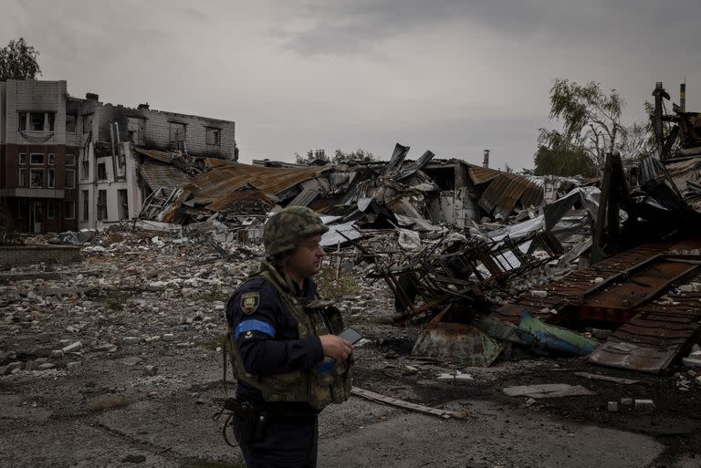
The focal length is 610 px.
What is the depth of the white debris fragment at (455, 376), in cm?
560.9
